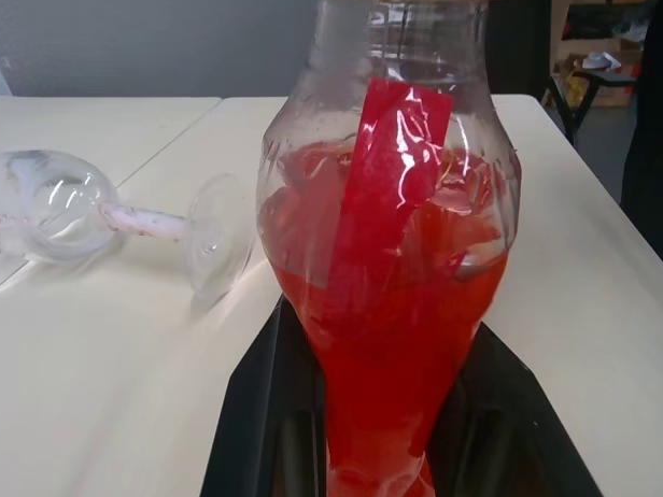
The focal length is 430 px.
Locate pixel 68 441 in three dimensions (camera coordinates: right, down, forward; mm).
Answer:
(-109, 81, 174)

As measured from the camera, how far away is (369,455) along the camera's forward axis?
2.80 inches

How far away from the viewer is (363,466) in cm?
7.3

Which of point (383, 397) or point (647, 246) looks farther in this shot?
point (647, 246)

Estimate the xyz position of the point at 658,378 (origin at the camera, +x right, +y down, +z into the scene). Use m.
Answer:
(0.143, 0.057, 0.186)

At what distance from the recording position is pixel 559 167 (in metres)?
0.348

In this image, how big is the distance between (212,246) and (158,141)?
257 millimetres

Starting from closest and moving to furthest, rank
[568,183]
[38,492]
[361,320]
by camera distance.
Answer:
1. [361,320]
2. [38,492]
3. [568,183]

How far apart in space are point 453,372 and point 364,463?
24 millimetres

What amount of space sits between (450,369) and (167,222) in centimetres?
22.9

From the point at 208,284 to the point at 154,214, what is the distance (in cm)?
5.8

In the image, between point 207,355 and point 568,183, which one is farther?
point 568,183

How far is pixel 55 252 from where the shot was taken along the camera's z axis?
0.269m

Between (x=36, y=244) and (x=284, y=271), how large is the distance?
0.883 ft

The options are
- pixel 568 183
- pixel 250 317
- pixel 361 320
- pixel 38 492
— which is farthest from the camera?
pixel 568 183

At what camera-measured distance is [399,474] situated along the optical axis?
0.075 metres

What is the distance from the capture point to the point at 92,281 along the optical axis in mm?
259

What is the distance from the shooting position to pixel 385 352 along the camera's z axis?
2.38 inches

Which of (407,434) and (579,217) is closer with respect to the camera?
(407,434)

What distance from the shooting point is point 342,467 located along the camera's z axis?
73mm

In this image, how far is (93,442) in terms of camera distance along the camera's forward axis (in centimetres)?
17.3

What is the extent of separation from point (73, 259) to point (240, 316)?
0.426 ft

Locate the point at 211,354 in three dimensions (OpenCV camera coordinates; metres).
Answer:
(-0.059, 0.052, 0.210)
